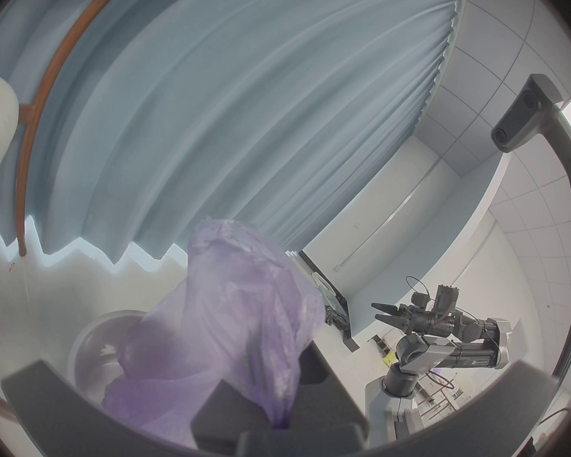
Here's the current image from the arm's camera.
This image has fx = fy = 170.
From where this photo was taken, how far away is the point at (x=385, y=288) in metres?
1.74
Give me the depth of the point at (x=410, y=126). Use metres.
1.81
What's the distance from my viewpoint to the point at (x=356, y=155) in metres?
1.23
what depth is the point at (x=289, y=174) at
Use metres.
0.83
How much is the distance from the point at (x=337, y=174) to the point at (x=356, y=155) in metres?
0.22
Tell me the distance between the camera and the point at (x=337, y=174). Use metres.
1.26
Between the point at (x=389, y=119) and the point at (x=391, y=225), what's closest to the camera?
point at (x=389, y=119)
